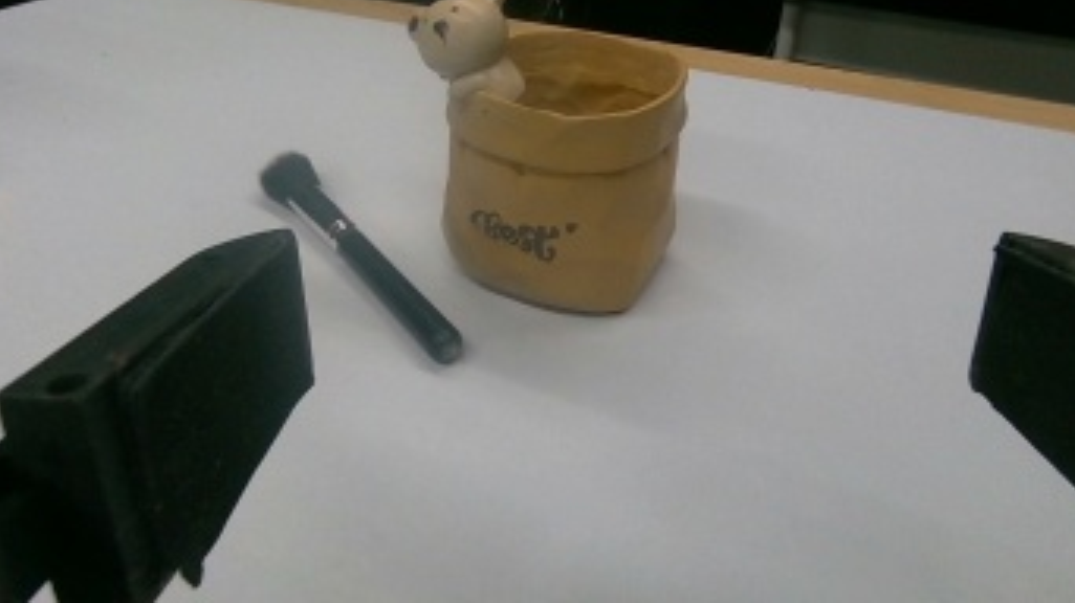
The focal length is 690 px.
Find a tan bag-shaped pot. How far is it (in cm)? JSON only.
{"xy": [561, 155], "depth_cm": 20.0}
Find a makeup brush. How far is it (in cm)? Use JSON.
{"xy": [287, 180], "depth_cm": 28.9}
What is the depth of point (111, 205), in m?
0.300
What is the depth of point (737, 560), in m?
0.166
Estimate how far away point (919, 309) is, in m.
0.242
